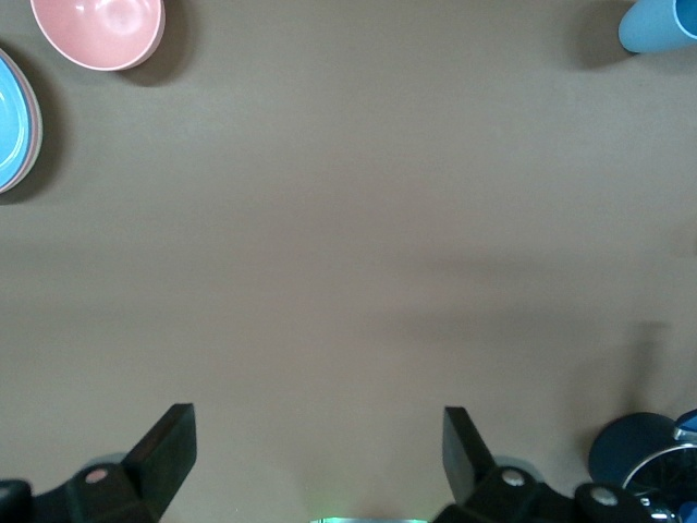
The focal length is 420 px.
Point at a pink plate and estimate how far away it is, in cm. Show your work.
Pixel: (105, 35)
Edges: (45, 35), (161, 35)
Apparent size = 161 - 45 = 116 px
Real size ≈ 12.5 cm
Depth = focal length · real size / apparent size = 420 · 12.5 / 116 = 45.3 cm
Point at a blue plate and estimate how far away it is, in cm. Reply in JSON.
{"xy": [15, 128], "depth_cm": 50.1}
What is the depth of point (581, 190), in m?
0.56
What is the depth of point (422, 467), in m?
0.65
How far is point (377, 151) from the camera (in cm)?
53.7
